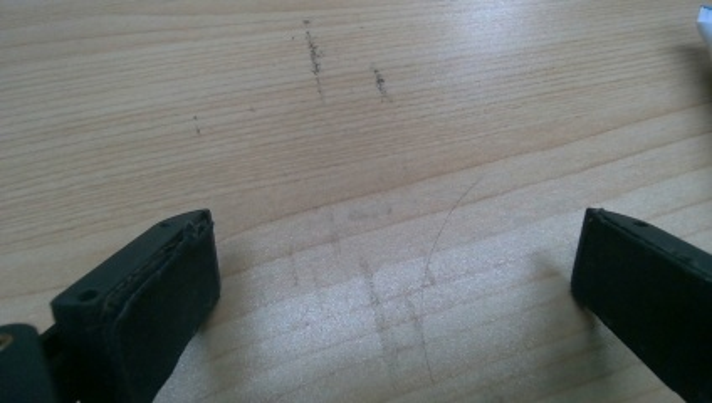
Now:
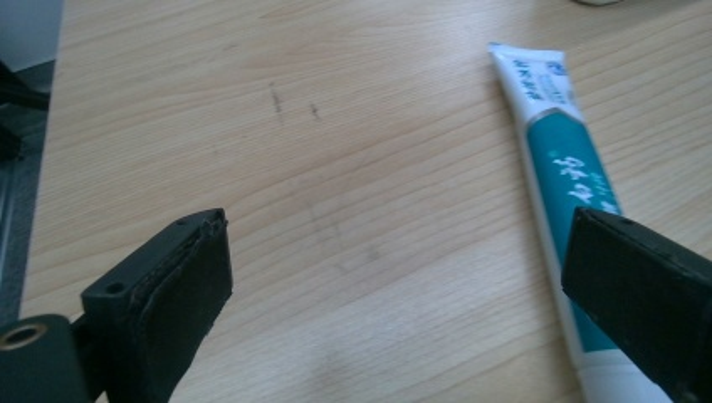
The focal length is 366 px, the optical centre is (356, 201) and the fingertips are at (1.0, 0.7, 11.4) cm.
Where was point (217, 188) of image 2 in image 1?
[194, 203]
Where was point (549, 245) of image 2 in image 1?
out of view
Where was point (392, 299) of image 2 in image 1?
out of view
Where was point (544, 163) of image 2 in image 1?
out of view
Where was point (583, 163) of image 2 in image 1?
out of view
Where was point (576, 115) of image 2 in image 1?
out of view
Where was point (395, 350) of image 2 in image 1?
out of view
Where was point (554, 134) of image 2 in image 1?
out of view
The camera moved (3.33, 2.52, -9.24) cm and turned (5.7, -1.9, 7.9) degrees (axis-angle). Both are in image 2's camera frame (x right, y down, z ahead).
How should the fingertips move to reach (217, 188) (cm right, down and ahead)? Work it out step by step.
In image 1: (194, 203)
Lens distortion: small
Without the rotation = (194, 203) rotated by (-5.7, 1.9, -7.9) degrees = (211, 261)
Parallax in y = 261 - 188 = 73 px
Pixels from centre = 261 - 201 = 60 px
Depth = (focal length * move down - pixels from centre * move ahead) / parallax = (366 * 2.52 - 60 * (-9.24)) / 73 = (922.32 - (-554.4)) / 73 = 1476.72 / 73 = 20.2 cm
Right of the camera = (x - centre x) * depth / focal length = (217 - 356) * 20.2 / 366 = -7.7 cm
Down from the camera = (y - centre y) * depth / focal length = (188 - 201) * 20.2 / 366 = -0.7 cm
From the fingertips = (right, down, depth) - fingertips = (-7.7, -0.7, 20.2) - (1.0, 0.7, 11.4) = (-8.7, -1.4, 8.8) cm
Between the fingers? no
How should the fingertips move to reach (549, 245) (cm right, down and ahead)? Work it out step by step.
In image 1: out of view, so can't triangulate
Depth: about 14.8 cm
Right of the camera = (x - centre x) * depth / focal length = (549 - 356) * 14.8 / 366 = 7.8 cm
Down from the camera = (y - centre y) * depth / focal length = (245 - 201) * 14.8 / 366 = 1.8 cm
From the fingertips = (right, down, depth) - fingertips = (7.8, 1.8, 14.8) - (1.0, 0.7, 11.4) = (6.8, 1.1, 3.4) cm
Between the fingers? no
